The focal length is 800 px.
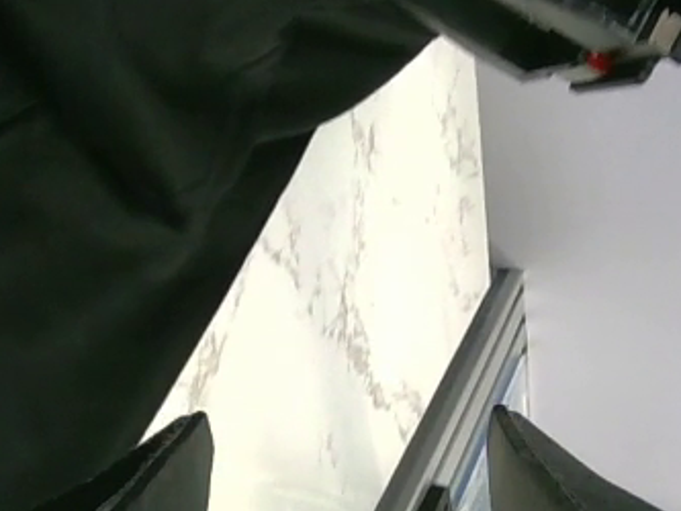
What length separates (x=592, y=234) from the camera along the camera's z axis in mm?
573

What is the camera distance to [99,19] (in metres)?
0.176

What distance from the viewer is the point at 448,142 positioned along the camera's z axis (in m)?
0.439

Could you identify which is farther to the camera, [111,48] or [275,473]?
[275,473]

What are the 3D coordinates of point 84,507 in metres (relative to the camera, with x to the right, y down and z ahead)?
(-0.032, 0.031, 0.097)

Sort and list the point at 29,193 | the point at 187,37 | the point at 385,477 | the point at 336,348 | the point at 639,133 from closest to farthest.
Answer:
1. the point at 29,193
2. the point at 187,37
3. the point at 336,348
4. the point at 385,477
5. the point at 639,133

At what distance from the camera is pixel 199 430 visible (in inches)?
5.47

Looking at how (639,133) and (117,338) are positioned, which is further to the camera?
(639,133)

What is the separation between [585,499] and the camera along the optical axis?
0.100 m

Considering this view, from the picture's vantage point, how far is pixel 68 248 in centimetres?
19.1

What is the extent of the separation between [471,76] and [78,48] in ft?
1.057

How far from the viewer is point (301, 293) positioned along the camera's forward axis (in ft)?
0.997

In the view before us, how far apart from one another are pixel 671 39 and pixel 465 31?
8.3 cm

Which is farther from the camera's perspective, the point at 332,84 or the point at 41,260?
the point at 332,84

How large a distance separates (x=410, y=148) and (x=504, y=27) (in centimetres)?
12.9

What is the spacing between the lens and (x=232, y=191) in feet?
0.824

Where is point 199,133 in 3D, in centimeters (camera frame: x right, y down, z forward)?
(-3.8, -3.2, 21.9)

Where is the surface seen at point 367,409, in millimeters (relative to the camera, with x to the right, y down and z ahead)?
(12, 72, 370)

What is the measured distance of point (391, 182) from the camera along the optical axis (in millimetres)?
375

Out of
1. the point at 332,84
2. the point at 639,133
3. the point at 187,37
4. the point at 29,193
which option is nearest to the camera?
the point at 29,193

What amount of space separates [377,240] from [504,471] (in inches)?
9.24

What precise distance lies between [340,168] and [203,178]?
0.110 meters

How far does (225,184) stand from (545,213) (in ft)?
1.268
